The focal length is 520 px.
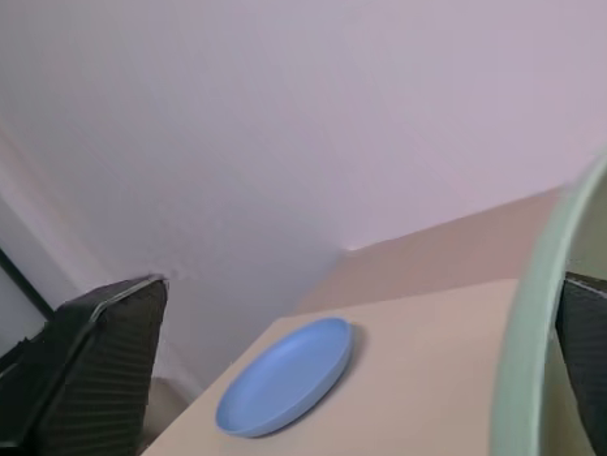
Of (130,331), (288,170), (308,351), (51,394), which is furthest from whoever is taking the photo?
(288,170)

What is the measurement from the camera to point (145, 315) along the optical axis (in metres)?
0.088

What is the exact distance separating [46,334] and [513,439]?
7.2cm

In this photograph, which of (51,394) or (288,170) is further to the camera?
(288,170)

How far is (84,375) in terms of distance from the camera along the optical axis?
0.064 metres

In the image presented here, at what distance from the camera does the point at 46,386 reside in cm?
5.9

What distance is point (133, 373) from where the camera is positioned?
0.264 ft

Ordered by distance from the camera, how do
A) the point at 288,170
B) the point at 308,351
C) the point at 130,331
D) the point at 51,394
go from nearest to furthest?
the point at 51,394
the point at 130,331
the point at 308,351
the point at 288,170

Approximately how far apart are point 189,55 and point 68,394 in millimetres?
899

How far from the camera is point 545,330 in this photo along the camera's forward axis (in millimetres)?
87

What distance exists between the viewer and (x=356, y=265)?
84.0 centimetres

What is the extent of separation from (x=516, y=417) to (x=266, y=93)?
0.804 metres

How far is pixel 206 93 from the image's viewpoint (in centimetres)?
91.4

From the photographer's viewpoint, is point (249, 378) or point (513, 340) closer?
point (513, 340)

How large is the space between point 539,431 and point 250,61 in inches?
31.99

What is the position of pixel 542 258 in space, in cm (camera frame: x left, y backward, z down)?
(-4.5, -9.5, 0.6)

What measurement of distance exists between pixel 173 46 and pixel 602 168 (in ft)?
2.915

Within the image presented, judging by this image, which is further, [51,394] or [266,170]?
[266,170]

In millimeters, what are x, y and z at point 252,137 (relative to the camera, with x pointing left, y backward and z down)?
(90, -912, -157)

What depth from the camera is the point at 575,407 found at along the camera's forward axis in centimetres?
8.7

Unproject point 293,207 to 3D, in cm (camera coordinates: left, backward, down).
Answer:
(1.8, -95.1, -3.6)

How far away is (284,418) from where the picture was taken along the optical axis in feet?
1.668

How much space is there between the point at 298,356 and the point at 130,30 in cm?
65.7
